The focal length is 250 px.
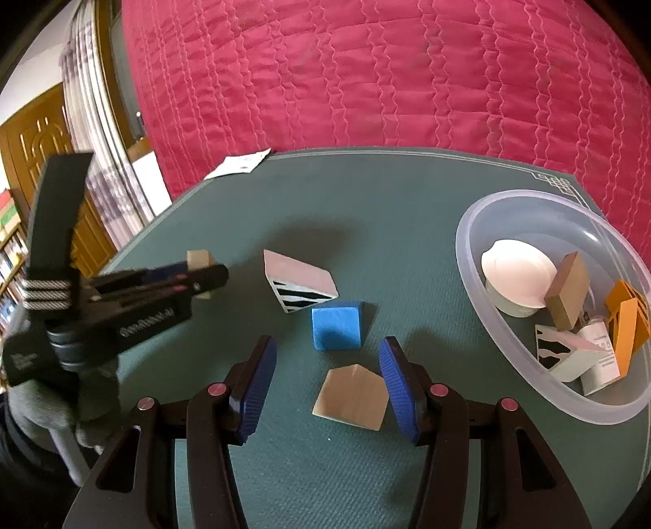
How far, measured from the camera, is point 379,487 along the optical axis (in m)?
0.088

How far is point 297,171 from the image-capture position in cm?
39.2

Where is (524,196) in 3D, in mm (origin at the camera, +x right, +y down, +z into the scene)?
(192, -77, 177)

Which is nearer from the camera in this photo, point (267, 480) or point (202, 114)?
point (267, 480)

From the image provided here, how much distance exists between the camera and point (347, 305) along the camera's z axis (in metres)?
0.158

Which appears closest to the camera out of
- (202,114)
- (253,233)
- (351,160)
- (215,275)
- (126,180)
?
(215,275)

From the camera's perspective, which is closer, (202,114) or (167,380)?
(167,380)

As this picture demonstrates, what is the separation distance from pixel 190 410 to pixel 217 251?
0.230 meters

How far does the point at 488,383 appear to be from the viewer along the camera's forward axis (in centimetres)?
11.2

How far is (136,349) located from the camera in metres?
0.179

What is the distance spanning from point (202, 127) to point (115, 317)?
0.673 metres

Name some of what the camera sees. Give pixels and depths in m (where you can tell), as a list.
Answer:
- pink-topped striped block [299,285]: 0.171 m
- house-shaped wooden block [350,397]: 0.115 m
- clear plastic bowl [467,260]
- blue cube [337,327]: 0.151 m

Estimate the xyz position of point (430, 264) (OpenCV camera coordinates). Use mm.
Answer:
(84, -9, 189)

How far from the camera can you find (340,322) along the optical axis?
150 millimetres

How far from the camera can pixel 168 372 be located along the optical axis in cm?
15.8

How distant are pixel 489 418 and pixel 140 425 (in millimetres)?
112

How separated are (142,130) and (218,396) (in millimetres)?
1861

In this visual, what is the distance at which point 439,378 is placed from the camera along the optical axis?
0.407 feet
